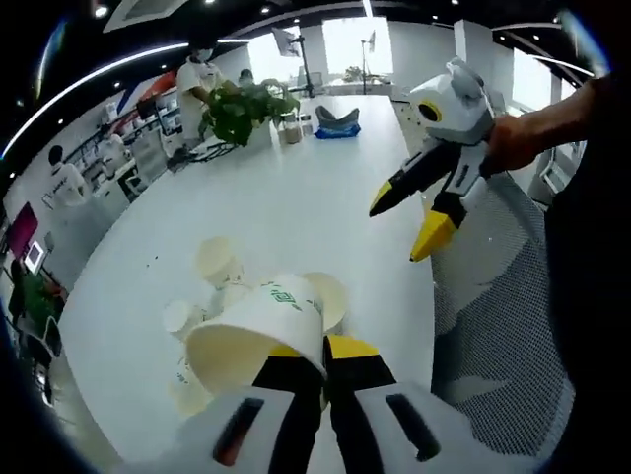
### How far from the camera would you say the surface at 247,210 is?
approx. 18.7 in

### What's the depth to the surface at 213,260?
approx. 10.5 in

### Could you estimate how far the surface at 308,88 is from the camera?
approx. 70.1 in

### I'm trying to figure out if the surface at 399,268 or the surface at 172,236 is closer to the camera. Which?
the surface at 399,268

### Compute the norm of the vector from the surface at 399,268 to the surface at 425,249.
approx. 6.4 in

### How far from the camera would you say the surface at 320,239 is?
approx. 15.0 in

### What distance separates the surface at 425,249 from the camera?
approx. 6.4 in

